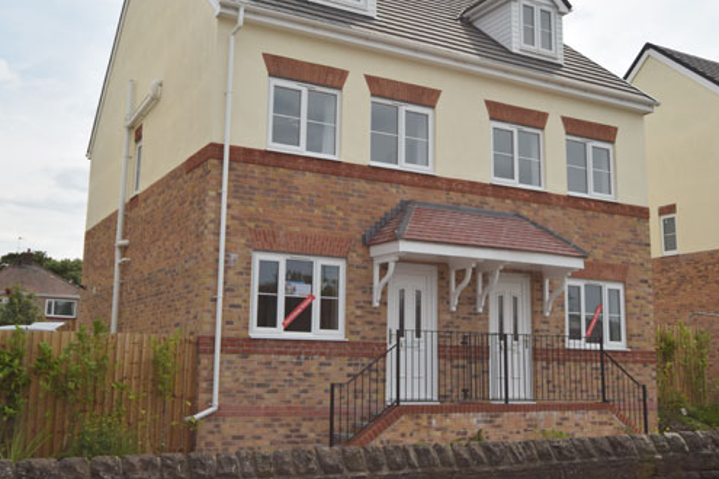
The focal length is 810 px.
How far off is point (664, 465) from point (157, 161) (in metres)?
10.1

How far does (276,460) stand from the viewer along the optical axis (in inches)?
283

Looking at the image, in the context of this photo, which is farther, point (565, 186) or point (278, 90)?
point (565, 186)

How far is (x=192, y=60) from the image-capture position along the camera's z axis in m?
13.8

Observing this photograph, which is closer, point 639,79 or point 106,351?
point 106,351

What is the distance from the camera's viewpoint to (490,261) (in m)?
13.7

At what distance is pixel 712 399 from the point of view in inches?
790

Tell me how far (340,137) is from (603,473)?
7085 millimetres

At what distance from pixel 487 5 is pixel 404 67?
385cm

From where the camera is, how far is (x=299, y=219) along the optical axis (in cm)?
1292

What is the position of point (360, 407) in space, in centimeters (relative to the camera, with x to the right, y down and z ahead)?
(2, 268, 1294)

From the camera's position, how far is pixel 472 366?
46.2ft

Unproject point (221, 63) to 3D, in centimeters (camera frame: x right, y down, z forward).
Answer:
(-218, -279, 1268)

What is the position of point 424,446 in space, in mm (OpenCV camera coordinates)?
(642, 2032, 7967)

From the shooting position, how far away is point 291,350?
1241cm

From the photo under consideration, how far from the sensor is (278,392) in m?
12.2

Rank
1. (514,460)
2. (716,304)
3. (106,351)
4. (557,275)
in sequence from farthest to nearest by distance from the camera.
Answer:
(716,304) → (557,275) → (106,351) → (514,460)

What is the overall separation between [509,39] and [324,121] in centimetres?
526

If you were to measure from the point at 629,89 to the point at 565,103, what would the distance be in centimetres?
185

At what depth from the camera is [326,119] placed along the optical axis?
13618 mm

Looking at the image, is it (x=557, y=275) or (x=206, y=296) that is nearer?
(x=206, y=296)

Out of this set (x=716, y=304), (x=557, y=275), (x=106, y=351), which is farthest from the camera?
(x=716, y=304)

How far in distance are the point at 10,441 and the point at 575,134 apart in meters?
11.8
